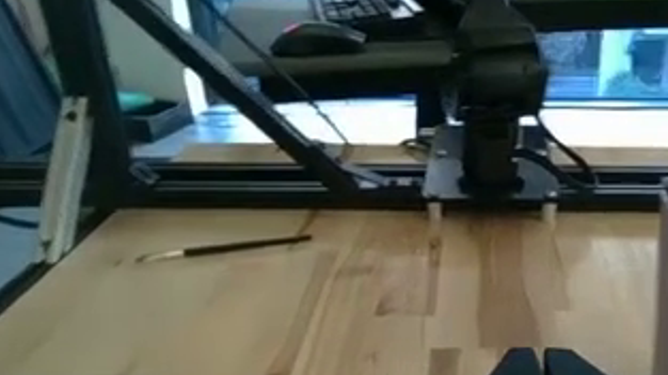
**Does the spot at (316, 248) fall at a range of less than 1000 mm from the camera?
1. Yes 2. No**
1.

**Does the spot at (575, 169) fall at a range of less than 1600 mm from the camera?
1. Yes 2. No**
1.

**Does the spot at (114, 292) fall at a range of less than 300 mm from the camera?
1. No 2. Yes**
1.

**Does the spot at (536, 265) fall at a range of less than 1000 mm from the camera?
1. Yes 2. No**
1.

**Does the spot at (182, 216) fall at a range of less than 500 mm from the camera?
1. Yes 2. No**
2.

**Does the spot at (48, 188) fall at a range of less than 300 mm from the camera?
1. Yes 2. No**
2.

